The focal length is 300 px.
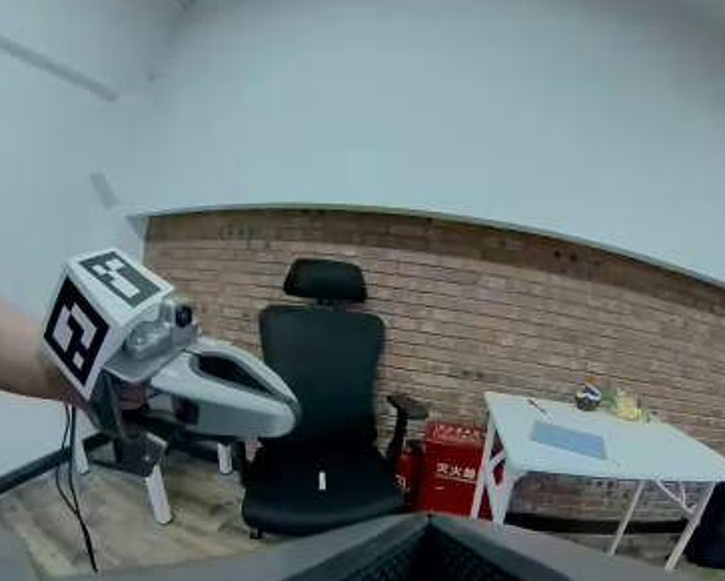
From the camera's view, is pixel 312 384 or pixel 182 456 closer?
pixel 312 384

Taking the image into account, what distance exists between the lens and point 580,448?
1.874 feet

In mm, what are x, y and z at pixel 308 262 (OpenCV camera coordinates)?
(-234, -123, 1368)

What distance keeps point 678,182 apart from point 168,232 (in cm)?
266.9

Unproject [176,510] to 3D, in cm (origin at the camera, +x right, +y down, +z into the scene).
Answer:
(-99.4, 99.8, 118.6)

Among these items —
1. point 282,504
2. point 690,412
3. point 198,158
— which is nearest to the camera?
point 282,504

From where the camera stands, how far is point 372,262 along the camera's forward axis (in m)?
1.413

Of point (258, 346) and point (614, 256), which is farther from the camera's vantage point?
point (258, 346)

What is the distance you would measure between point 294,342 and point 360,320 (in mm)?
296

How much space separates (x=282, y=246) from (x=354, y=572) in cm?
158.1

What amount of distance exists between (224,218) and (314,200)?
0.626 meters

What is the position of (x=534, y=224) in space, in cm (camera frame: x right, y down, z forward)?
(65.6, -29.0, 108.8)

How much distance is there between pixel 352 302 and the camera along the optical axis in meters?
1.408

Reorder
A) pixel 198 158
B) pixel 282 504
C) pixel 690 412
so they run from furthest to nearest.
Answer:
pixel 198 158
pixel 690 412
pixel 282 504

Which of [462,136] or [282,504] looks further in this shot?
[462,136]

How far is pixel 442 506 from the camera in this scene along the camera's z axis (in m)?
1.040

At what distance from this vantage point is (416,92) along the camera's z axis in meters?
1.274

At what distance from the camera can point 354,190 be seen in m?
1.313

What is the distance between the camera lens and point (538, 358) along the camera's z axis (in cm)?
115.2

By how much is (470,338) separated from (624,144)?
1.115 meters

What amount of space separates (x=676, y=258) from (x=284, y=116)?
187.2 centimetres

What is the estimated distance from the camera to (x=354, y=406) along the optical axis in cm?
119.3

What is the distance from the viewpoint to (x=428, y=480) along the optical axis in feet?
3.518
